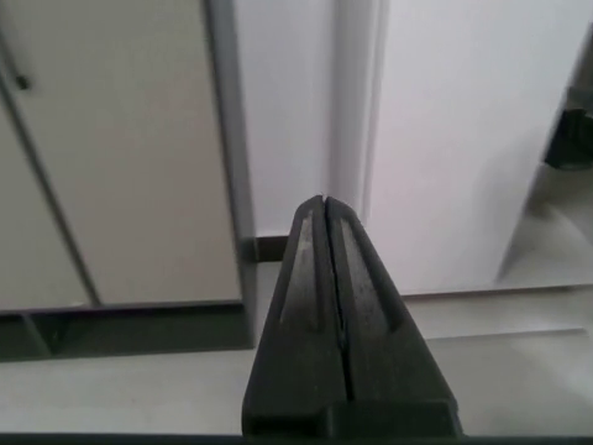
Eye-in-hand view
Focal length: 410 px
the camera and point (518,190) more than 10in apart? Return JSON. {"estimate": true}
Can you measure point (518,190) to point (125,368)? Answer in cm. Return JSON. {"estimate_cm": 83.6}
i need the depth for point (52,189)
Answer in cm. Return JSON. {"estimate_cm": 60.4}
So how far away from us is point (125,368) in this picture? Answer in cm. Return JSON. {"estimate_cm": 83.0}
